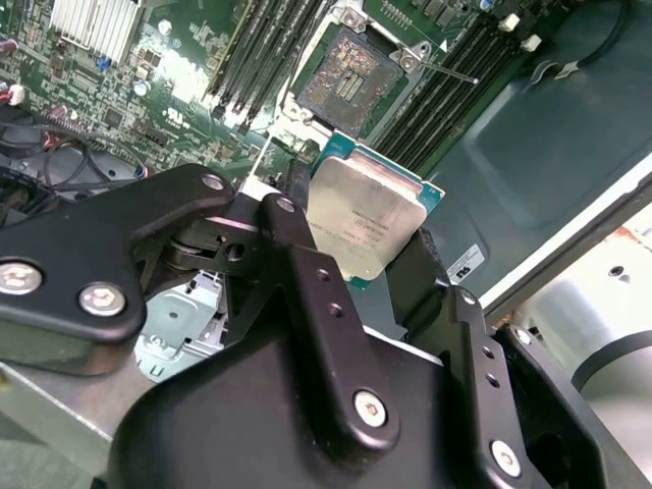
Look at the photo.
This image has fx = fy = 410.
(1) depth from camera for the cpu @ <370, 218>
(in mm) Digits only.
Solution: 144
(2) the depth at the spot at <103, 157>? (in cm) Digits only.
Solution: 32.1
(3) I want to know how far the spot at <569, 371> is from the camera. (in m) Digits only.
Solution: 0.348
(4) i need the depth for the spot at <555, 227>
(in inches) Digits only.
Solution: 7.1
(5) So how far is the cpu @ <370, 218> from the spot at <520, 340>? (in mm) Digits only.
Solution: 62
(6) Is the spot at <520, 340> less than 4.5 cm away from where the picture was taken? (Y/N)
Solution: N
